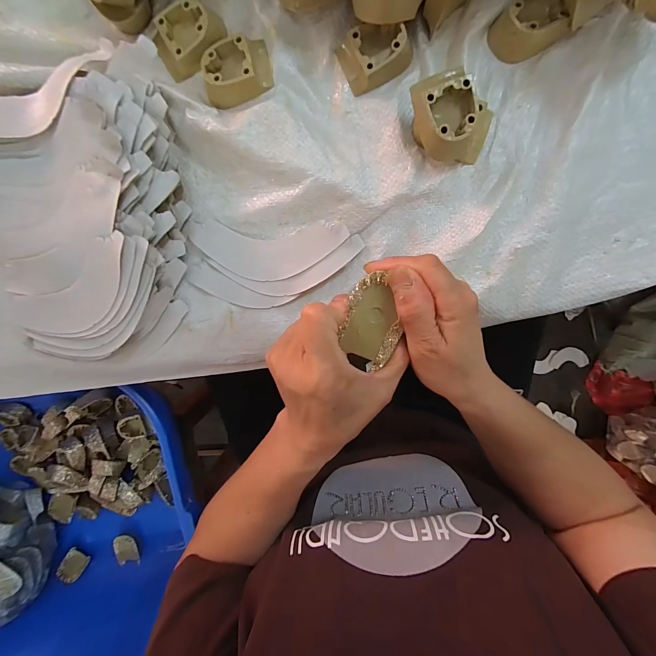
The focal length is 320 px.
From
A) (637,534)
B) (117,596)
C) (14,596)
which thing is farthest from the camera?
(117,596)

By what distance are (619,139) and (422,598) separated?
1.189 ft

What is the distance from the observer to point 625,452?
2.785ft

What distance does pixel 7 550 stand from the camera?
512 millimetres

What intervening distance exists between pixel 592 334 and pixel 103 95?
1209 mm

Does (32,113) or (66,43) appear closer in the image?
(32,113)

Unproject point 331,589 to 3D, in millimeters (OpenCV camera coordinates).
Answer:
(2, 169, 207)

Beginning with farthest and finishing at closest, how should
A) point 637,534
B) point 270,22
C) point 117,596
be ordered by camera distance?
point 117,596 → point 270,22 → point 637,534

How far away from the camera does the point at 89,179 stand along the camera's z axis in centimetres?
23.3

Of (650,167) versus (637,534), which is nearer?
(637,534)

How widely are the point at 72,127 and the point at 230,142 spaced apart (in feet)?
0.363

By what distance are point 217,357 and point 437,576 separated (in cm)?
23.4

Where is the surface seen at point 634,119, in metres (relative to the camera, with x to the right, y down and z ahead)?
(0.243, -0.165, 0.253)

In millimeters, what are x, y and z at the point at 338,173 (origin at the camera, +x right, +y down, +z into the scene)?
(8, -121, 251)

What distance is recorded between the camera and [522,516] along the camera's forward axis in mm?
257

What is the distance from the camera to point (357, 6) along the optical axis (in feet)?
0.765

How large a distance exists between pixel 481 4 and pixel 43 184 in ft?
1.182

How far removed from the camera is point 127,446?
1.707 ft

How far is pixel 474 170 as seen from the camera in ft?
0.860

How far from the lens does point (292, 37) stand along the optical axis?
25.9cm

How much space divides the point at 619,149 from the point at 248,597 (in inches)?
17.36

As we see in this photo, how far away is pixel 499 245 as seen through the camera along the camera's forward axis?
26.2cm

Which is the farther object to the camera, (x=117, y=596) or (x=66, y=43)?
(x=117, y=596)
